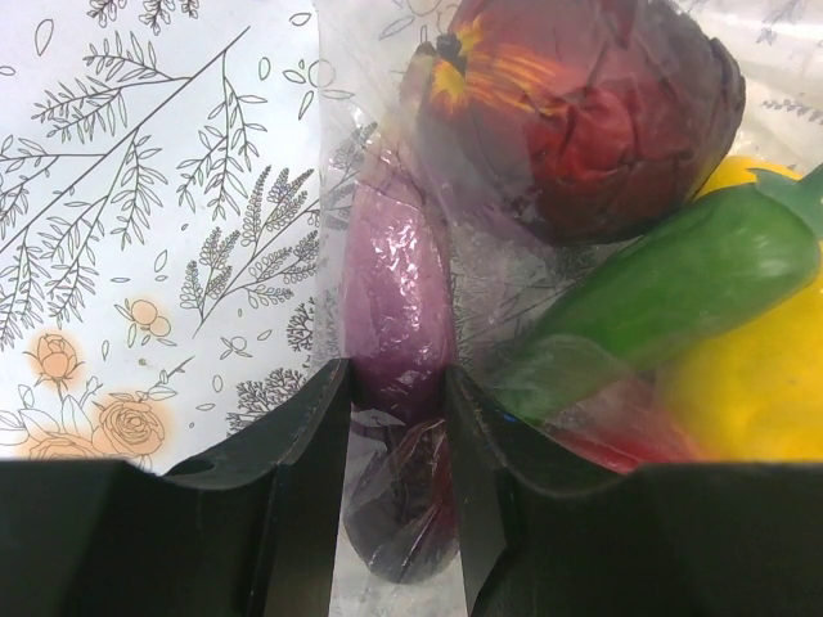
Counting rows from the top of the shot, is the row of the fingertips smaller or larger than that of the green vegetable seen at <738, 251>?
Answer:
Larger
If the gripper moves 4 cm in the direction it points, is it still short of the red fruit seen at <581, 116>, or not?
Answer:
No
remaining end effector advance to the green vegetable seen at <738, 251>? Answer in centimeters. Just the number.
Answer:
0.6
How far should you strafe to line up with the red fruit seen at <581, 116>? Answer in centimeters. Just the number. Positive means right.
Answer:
4.2
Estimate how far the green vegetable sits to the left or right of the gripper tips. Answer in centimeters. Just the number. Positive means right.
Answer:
8.1
